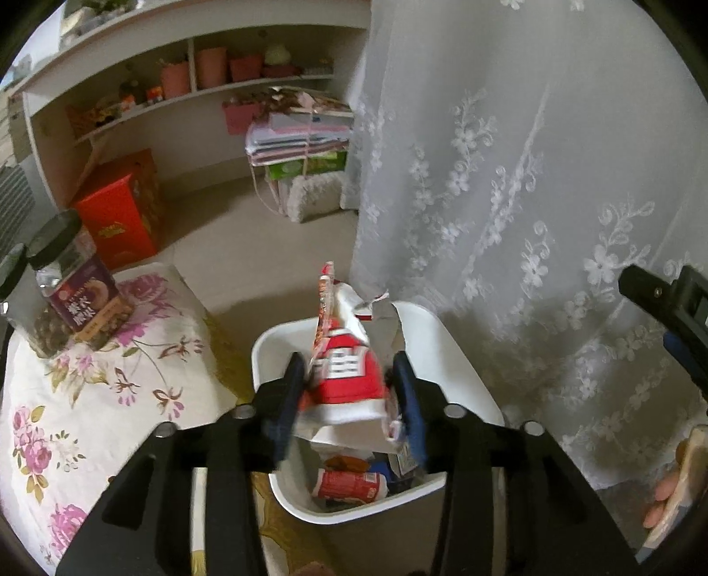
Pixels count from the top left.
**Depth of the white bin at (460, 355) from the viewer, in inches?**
11.2 inches

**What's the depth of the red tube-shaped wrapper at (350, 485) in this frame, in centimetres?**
30.1 centimetres

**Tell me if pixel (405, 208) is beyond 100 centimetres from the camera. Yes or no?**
no

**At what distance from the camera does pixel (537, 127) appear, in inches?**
8.0 inches

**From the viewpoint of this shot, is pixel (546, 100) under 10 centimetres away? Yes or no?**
no

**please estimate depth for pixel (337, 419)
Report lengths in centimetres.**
9.4 centimetres

